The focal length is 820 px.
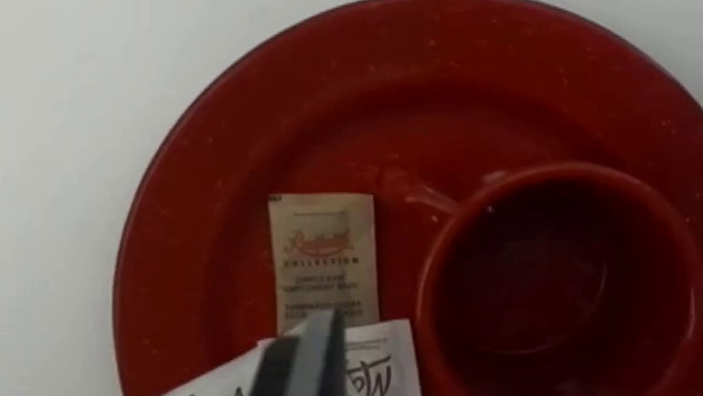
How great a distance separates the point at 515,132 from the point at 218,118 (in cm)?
11.6

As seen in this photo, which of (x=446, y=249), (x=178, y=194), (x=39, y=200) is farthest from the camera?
(x=39, y=200)

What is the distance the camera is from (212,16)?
1.118 feet

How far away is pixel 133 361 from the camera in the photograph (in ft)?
1.124

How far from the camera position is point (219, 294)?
1.129 ft

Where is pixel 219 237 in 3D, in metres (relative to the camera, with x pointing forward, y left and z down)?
(0.337, 0.053, 0.016)

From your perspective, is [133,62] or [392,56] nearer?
[392,56]

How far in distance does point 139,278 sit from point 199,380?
4.9 cm

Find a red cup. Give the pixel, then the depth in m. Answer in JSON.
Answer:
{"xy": [555, 289], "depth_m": 0.334}

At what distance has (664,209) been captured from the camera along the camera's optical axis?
0.816 feet

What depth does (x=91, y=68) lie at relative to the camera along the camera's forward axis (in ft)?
1.136

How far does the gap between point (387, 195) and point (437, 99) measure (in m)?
0.044

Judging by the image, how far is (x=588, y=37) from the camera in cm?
30.6

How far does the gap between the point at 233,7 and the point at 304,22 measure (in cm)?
4.0

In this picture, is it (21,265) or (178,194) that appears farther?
(21,265)

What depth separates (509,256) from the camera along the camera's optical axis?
0.334 meters

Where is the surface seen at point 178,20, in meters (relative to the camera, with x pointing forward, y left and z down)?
(0.342, 0.069, -0.071)

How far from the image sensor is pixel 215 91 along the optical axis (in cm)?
32.1
